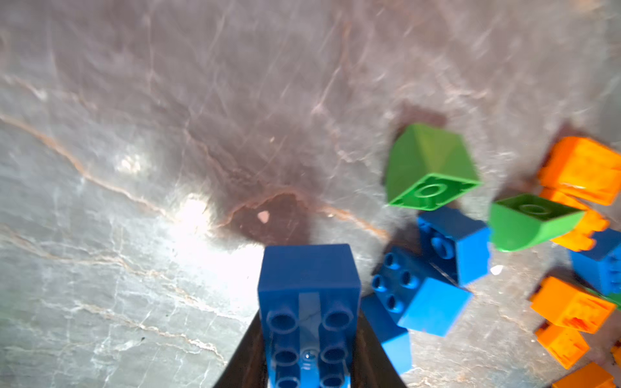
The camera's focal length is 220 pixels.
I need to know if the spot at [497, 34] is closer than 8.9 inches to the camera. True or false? true
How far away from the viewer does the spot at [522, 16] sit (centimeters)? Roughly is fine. Roughly 12 centimeters from the viewpoint.
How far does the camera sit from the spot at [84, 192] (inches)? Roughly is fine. The depth is 4 inches.
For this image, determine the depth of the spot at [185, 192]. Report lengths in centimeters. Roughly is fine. The camera is 10 centimeters from the spot at [185, 192].
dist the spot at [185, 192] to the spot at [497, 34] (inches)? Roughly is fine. 7 inches
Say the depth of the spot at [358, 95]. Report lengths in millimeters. I'd say 110 millimeters.
